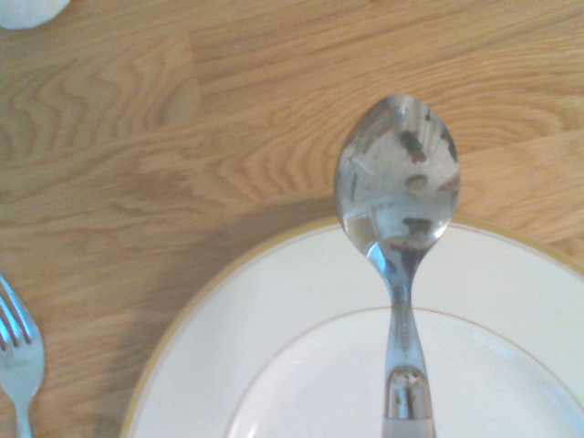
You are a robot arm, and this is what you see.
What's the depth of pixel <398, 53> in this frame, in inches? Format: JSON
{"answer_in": 11.5}
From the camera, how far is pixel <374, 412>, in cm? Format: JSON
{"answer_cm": 25.2}
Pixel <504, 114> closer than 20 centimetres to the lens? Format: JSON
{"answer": false}
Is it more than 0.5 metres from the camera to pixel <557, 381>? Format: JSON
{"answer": false}
